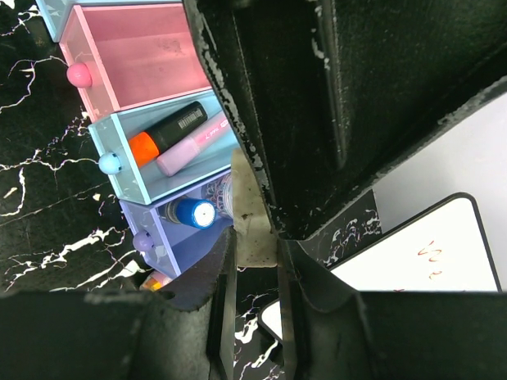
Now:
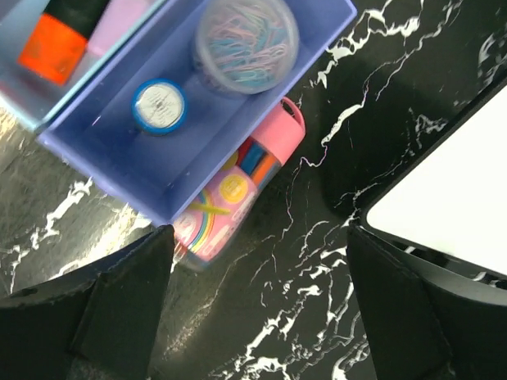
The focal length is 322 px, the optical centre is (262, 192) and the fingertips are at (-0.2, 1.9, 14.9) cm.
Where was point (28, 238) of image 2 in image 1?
[41, 258]
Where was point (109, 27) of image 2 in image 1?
[177, 156]
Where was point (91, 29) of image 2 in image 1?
[164, 150]
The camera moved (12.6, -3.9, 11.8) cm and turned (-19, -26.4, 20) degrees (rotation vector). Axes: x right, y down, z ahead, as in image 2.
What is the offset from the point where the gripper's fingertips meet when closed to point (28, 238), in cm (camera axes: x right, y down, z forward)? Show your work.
Same point in image 1: (41, 258)
Lens distortion: small
Corrected for the turn = (41, 258) rotated by (19, 26.4, -20) degrees = (230, 184)
Parallax in x = 230 - 28 = 202 px
Pixels from centre = 230 - 262 = -32 px
Depth = (focal length * move right - pixels from centre * move ahead) / parallax = (322 * 12.6 - (-32) * 11.8) / 202 = (4057.2 - (-377.6)) / 202 = 4434.8 / 202 = 22.0 cm
Right of the camera ~ -16.2 cm
Down from the camera ~ 3.2 cm
From the fingertips = (right, down, depth) - fingertips = (-16.2, 3.2, 22.0) - (-0.2, 1.9, 14.9) = (-16.0, 1.3, 7.1) cm
Between the fingers? no
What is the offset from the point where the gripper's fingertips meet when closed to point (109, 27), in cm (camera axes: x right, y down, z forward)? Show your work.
Same point in image 1: (177, 156)
Lens distortion: small
Corrected for the turn = (177, 156) rotated by (19, 26.4, -20) degrees = (298, 50)
Parallax in x = 298 - 109 = 189 px
Pixels from centre = 298 - 262 = 36 px
Depth = (focal length * move right - pixels from centre * move ahead) / parallax = (322 * 12.6 - 36 * 11.8) / 189 = (4057.2 - 424.8) / 189 = 3632.4 / 189 = 19.2 cm
Right of the camera ~ -9.3 cm
Down from the camera ~ -9.9 cm
From the fingertips = (right, down, depth) - fingertips = (-9.3, -9.9, 19.2) - (-0.2, 1.9, 14.9) = (-9.1, -11.8, 4.3) cm
Between the fingers? no
